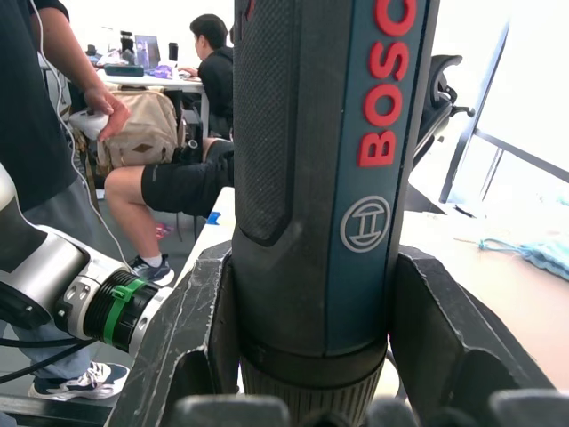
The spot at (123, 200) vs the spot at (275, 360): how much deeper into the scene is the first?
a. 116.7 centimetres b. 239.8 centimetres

a.

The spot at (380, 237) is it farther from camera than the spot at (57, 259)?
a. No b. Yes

a.

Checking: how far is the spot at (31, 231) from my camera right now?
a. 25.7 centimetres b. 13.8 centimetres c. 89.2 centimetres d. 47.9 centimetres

a.

